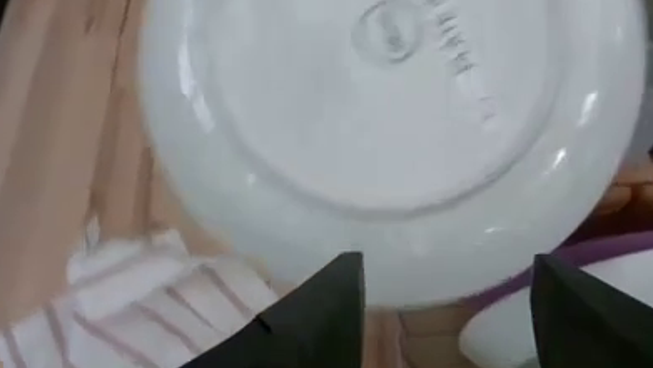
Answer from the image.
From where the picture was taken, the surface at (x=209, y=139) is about 233 mm away.
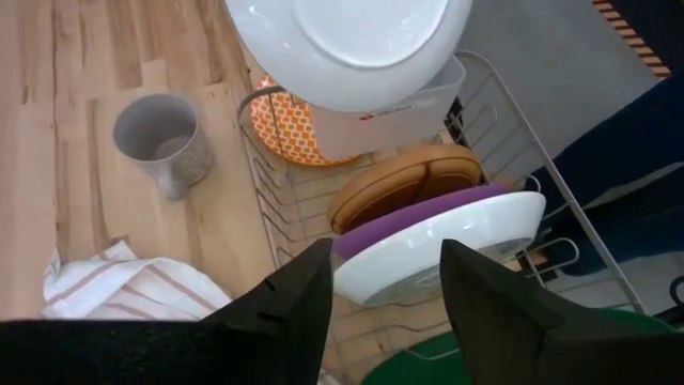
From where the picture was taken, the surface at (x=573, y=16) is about 1715 mm away.
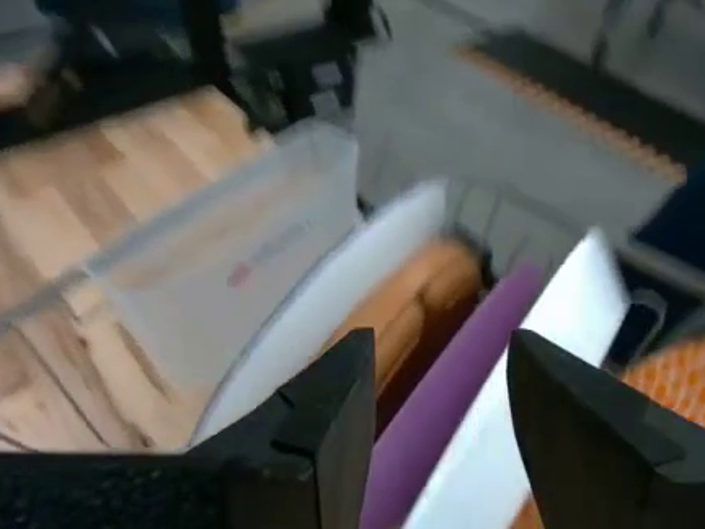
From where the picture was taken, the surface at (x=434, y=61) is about 2164 mm away.
